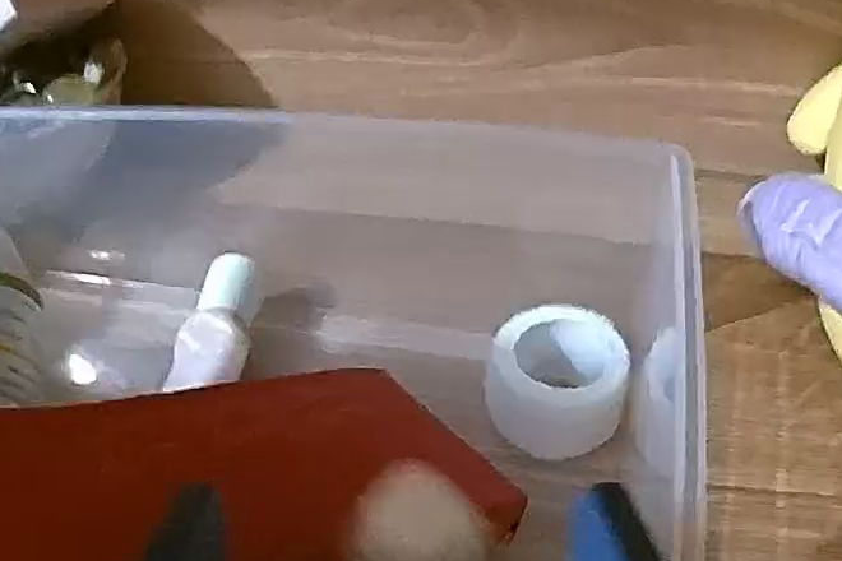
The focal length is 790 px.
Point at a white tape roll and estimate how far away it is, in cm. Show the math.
Position in the image: (560, 362)
Edge pixels: (541, 458), (571, 306)
Span in the image = sqrt((571 - 541)^2 + (458 - 306)^2) = 155 px
True span ≈ 4.3 cm
Depth = focal length * true span / span in the image = 790 * 4.3 / 155 = 21.9 cm
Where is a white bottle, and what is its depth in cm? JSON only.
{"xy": [213, 344], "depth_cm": 22.9}
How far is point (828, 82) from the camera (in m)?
0.257
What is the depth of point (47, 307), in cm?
28.1
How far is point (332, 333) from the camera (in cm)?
25.9
